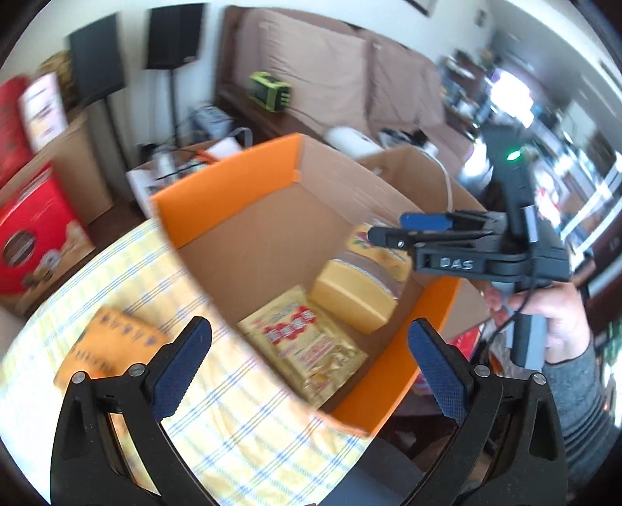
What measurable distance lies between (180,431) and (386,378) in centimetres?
21.4

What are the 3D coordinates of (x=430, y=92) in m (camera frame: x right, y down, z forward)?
(0.869, -1.141, 1.287)

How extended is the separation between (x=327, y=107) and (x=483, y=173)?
9.038ft

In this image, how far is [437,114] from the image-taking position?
1455 mm

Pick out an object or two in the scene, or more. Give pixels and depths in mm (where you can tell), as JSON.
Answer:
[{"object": "gold sachet", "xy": [307, 346], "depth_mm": 245}, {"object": "orange packet", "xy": [109, 346]}]

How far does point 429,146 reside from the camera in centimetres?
99.0

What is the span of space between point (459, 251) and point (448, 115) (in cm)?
222.3

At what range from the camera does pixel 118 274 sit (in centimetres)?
24.0

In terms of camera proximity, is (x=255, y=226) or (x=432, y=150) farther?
(x=432, y=150)

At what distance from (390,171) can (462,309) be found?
355 mm

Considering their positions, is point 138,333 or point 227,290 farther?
point 227,290

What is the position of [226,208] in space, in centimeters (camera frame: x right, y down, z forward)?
(-11.3, -5.9, 31.2)

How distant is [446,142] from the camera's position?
1.361 meters

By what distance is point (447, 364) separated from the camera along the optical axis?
2.76 inches

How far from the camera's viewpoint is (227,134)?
72.3 centimetres

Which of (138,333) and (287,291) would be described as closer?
(138,333)

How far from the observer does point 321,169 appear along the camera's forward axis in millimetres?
354

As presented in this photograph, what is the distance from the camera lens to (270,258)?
30.5cm
